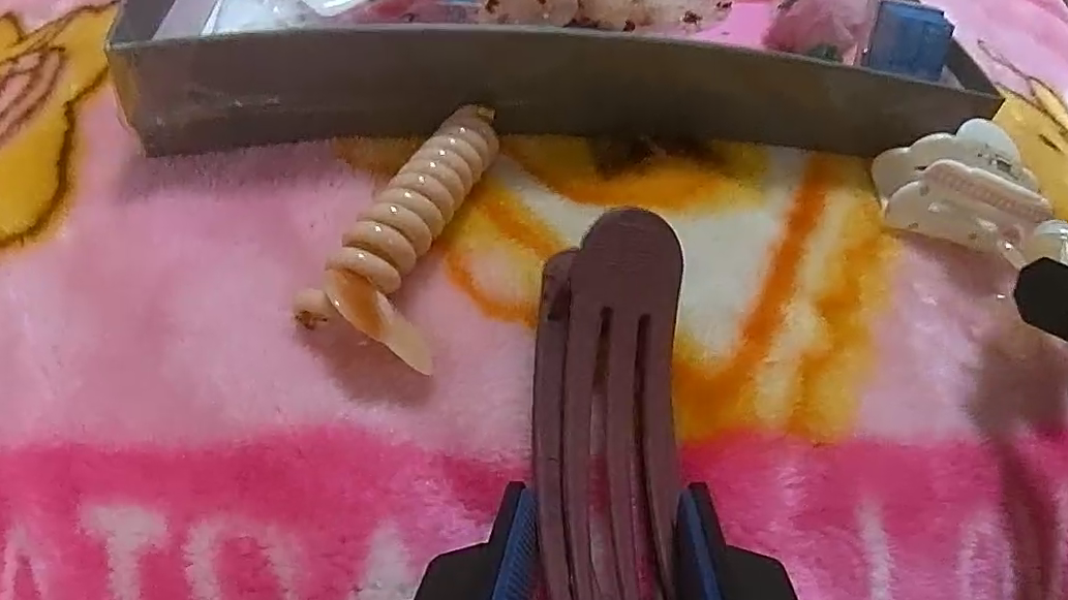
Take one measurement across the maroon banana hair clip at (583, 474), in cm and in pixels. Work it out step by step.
True size ≈ 2.9 cm
Edge pixels: (531, 476), (680, 471)
Size in pixels = √((680 − 531)² + (476 − 471)²) = 149 px
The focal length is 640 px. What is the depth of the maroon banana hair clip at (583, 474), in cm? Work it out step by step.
Depth = focal length × true size ÷ size in pixels = 640 × 2.9 ÷ 149 = 12.5 cm
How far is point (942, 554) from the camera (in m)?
0.147
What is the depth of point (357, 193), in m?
0.156
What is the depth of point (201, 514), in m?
0.106
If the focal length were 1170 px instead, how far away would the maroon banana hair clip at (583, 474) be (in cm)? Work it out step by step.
Depth = focal length × true size ÷ size in pixels = 1170 × 2.9 ÷ 149 = 22.8 cm
